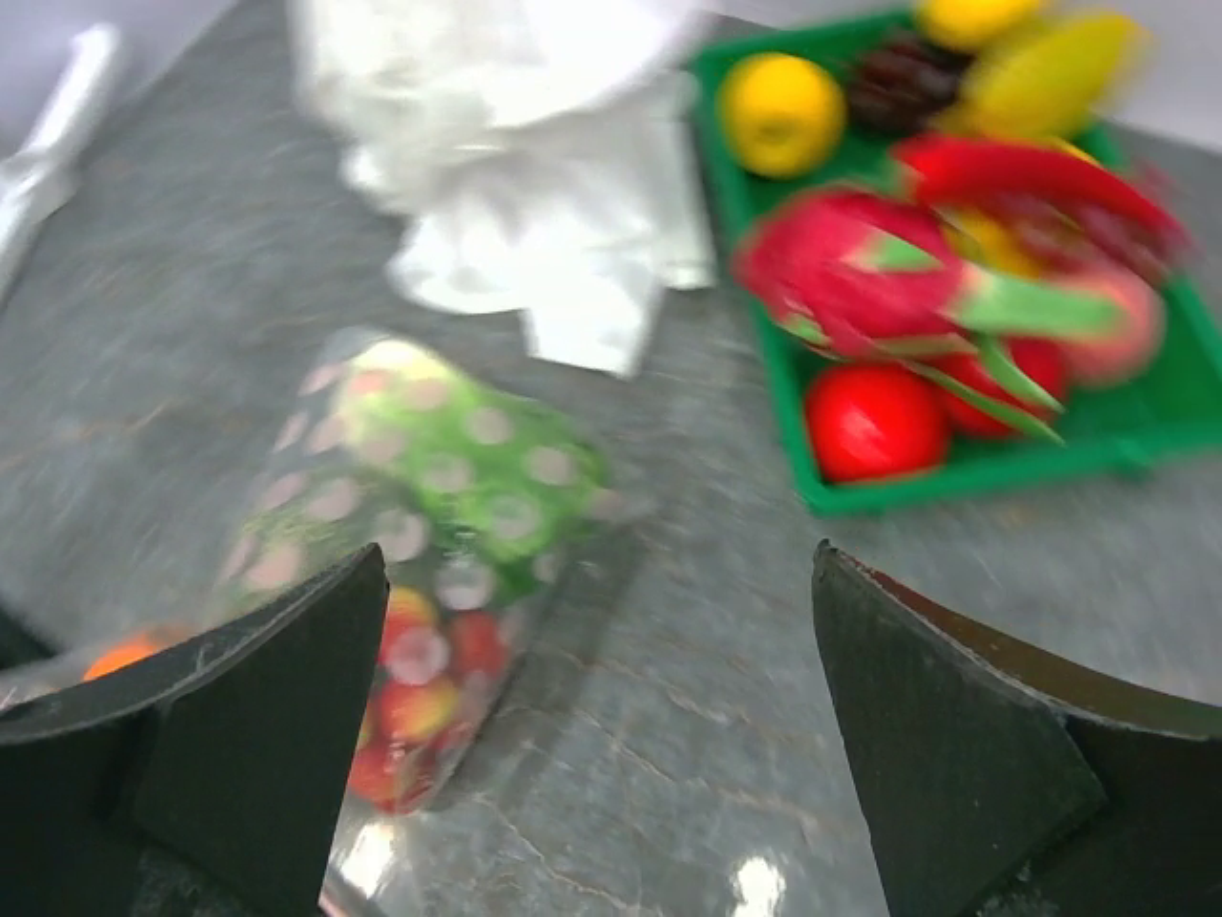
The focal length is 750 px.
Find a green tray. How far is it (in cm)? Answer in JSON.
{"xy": [1186, 381], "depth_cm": 42.4}
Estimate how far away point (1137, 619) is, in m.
0.413
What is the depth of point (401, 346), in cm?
44.3
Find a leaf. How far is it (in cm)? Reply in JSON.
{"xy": [995, 358], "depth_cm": 38.1}
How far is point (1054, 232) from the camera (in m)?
0.413
